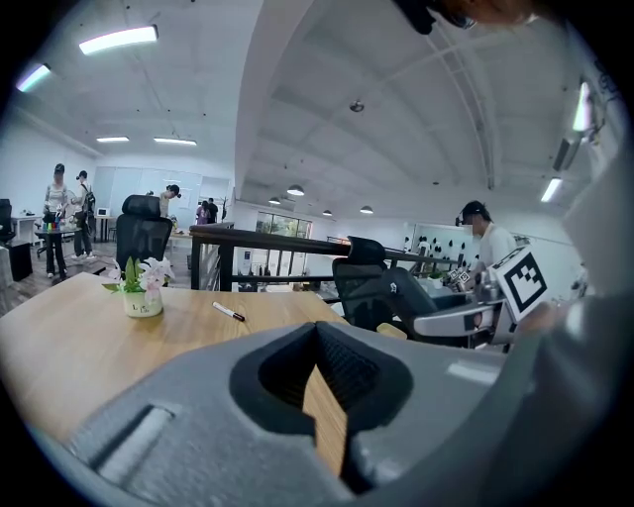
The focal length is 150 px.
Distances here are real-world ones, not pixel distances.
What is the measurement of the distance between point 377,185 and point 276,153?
3691 mm

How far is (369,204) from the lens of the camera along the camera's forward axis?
6.043 metres

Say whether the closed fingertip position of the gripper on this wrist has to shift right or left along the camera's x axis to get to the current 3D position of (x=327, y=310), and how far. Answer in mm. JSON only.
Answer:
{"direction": "right", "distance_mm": 40}

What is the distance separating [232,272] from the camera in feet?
2.196

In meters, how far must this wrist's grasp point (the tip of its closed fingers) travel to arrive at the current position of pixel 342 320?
0.482

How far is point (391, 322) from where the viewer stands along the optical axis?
834 mm

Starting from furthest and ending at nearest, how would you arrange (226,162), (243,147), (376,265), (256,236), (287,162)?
(287,162) > (226,162) > (243,147) > (376,265) > (256,236)

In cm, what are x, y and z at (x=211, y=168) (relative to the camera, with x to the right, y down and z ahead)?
(-302.2, -237.5, 347.6)

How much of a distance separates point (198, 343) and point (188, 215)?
179.01 inches

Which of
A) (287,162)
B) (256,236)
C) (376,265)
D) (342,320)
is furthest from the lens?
(287,162)

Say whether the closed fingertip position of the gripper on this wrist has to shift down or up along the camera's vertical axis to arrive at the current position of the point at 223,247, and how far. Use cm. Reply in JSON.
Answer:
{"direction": "up", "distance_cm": 7.0}

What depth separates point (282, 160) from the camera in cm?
422.1

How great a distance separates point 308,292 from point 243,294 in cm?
32.1

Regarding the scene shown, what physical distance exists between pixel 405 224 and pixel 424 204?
1.177 meters

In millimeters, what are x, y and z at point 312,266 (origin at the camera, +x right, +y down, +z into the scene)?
(-148, 700, 6371)

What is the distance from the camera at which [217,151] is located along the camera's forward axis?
324.1cm

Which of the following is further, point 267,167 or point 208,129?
point 267,167

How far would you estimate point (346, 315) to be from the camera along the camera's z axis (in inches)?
28.51

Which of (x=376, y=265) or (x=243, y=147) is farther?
(x=243, y=147)

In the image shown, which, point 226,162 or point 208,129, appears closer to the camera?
point 208,129

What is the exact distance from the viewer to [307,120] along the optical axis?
102.29 inches

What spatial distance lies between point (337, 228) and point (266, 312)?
6700 mm

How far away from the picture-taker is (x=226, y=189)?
391.5 cm

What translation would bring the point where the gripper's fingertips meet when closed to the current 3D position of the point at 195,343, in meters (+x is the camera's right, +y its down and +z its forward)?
(-0.304, 0.175, 0.162)

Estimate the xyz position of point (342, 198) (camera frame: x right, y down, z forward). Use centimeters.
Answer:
(118.7, -236.0, 646.8)

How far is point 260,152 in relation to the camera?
3781 mm

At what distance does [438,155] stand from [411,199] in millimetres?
2467
